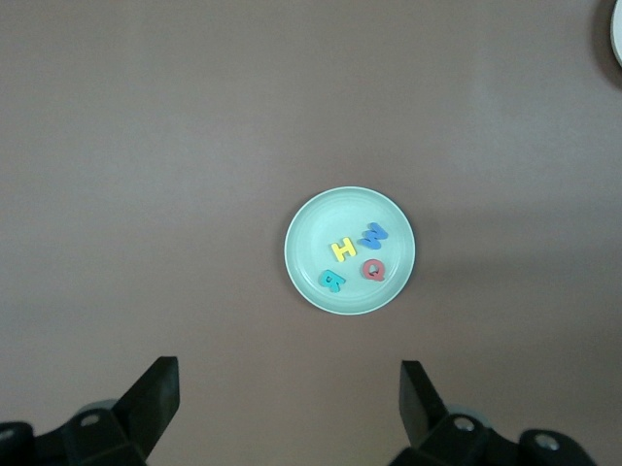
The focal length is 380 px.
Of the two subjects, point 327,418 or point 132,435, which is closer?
point 132,435

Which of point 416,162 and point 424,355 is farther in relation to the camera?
point 424,355

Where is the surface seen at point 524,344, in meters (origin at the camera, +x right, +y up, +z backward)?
(0.349, -0.178, -0.620)

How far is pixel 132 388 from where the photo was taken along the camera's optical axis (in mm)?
124

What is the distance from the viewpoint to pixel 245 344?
0.624m

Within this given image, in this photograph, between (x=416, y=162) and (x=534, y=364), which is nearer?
(x=416, y=162)

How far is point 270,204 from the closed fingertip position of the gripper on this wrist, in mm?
449

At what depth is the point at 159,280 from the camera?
2.005 ft

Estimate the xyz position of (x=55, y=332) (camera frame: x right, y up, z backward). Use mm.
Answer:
(-431, -160, -623)

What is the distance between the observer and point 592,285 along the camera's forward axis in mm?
607

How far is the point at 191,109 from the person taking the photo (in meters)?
0.578

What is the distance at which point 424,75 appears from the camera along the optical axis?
0.569 meters

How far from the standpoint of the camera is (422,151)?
22.97 inches

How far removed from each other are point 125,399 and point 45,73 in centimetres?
65.0

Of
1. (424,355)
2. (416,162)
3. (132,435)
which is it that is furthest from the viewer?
(424,355)

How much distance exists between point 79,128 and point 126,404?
0.601 m

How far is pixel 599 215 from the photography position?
593 mm

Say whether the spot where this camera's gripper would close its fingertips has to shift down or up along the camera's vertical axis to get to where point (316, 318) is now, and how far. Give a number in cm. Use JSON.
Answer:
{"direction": "down", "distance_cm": 7.2}

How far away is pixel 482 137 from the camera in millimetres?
580

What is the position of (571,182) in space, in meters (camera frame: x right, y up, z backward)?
(0.405, 0.087, -0.587)

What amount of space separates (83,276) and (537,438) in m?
0.674

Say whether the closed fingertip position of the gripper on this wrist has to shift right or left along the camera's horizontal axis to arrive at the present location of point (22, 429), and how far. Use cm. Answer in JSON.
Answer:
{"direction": "left", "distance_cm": 7.0}

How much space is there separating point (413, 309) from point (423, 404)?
0.517 metres

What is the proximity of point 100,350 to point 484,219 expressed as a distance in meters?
0.666

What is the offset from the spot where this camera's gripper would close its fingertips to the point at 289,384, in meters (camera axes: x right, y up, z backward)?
(-0.032, -0.187, -0.468)

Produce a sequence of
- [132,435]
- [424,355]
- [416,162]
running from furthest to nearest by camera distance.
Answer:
1. [424,355]
2. [416,162]
3. [132,435]

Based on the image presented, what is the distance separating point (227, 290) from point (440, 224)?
358mm
